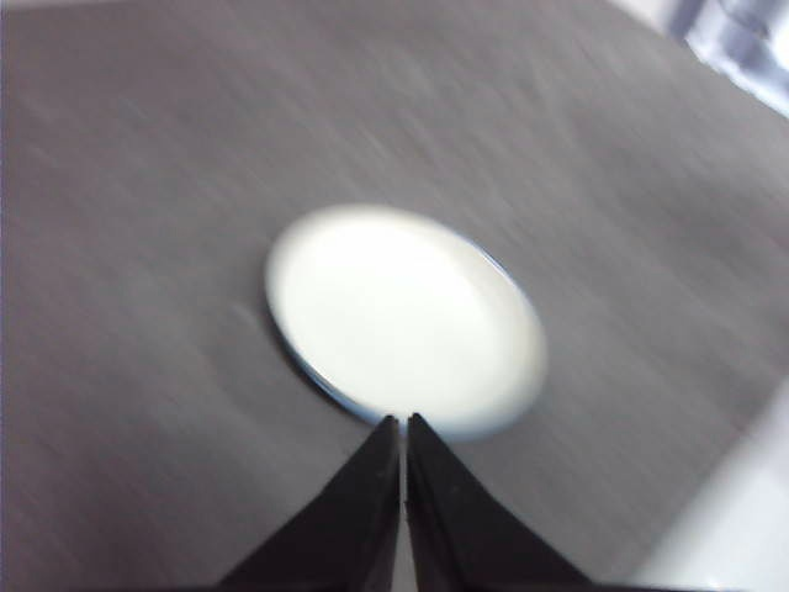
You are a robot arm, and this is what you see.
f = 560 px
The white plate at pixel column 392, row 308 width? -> Best guess: 0.247 m.
